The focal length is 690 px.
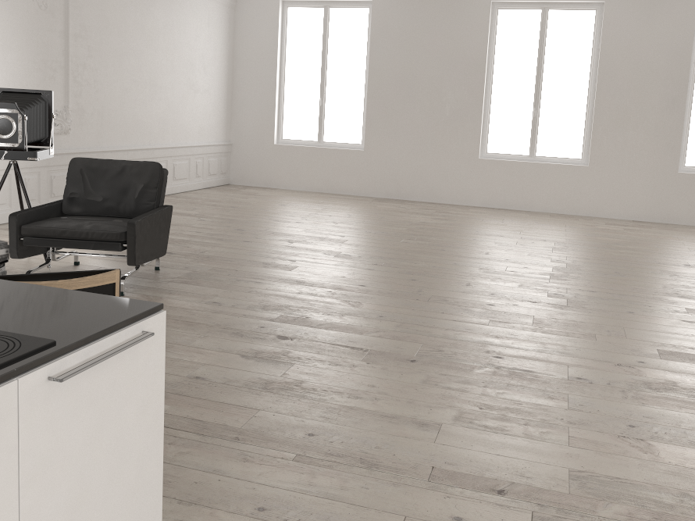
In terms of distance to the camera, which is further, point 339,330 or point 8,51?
point 8,51

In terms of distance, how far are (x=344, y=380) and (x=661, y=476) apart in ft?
5.35

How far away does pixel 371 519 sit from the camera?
261cm

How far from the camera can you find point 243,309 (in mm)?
5107

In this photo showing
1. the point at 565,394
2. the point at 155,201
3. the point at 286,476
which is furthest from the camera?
the point at 155,201

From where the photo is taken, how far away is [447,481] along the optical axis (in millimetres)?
2898

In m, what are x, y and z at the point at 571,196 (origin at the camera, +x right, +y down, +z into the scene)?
(3.70, -1.06, 11.35)

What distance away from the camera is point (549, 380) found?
4.06m

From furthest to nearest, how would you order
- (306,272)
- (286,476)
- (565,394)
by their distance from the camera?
(306,272)
(565,394)
(286,476)

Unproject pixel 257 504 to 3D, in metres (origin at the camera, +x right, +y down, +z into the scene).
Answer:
(-0.34, 0.91, 2.66)

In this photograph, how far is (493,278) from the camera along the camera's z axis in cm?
653

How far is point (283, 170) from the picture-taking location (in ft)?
42.0

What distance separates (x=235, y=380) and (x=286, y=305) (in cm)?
150

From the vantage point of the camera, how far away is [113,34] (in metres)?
9.30

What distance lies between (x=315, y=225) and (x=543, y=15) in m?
5.52

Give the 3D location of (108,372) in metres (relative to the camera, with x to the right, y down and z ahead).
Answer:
(-0.62, 0.29, 1.81)

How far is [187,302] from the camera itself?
5.21 m

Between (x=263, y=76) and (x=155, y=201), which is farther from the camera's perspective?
(x=263, y=76)

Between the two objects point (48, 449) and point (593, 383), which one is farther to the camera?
point (593, 383)

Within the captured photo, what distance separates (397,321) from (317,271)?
158cm

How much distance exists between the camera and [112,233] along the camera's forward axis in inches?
203

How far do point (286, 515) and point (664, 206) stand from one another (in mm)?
10048

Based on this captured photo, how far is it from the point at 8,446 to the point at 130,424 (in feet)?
1.50
